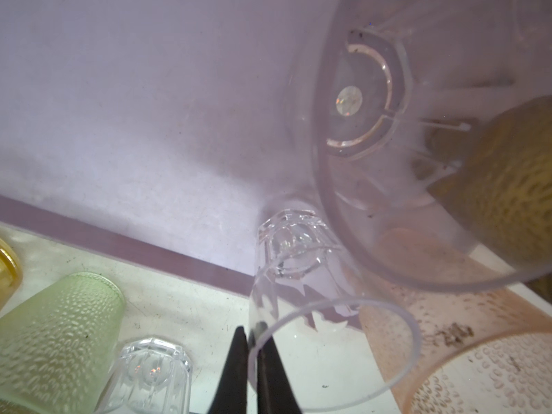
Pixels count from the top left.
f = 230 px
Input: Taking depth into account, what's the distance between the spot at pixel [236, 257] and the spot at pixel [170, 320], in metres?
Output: 0.081
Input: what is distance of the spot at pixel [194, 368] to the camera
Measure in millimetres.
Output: 208
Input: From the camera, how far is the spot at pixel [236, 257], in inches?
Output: 6.4
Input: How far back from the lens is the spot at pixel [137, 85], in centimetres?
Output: 11.1
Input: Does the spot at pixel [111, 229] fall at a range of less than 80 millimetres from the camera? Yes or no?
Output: No.
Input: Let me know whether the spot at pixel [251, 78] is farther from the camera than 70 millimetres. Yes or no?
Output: Yes.
